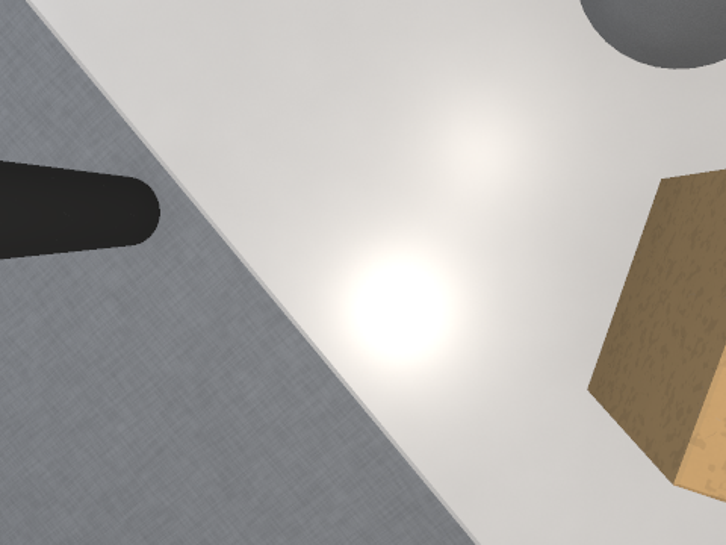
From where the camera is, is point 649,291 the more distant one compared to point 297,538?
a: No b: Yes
a
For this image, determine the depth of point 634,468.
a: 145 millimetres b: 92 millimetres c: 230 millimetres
c
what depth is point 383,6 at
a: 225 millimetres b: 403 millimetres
a
